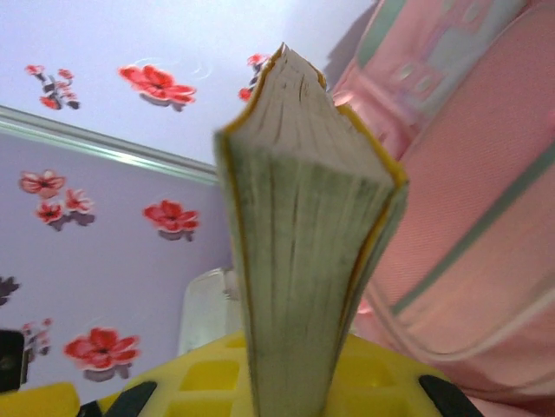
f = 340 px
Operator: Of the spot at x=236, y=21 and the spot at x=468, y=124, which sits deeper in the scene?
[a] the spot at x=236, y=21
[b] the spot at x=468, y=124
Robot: a
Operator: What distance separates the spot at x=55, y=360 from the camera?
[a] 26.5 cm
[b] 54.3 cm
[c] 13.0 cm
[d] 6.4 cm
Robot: b
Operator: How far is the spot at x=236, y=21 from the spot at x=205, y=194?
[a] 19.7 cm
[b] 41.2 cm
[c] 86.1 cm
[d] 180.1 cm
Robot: b
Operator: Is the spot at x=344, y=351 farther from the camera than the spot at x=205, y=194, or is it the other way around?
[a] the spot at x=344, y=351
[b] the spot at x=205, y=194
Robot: b
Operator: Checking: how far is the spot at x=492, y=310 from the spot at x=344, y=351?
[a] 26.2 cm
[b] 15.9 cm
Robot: b
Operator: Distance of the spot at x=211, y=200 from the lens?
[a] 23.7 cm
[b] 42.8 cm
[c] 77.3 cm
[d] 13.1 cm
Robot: c
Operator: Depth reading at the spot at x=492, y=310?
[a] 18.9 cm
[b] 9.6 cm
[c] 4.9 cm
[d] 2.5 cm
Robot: a
